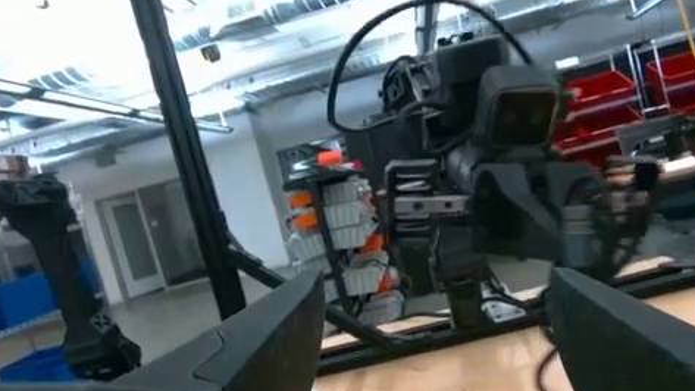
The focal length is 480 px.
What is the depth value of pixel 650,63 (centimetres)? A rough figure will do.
about 399 cm

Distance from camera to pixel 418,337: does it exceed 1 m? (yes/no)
no

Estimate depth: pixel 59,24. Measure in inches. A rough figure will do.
about 153 in

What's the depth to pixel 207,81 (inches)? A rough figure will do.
about 197 in

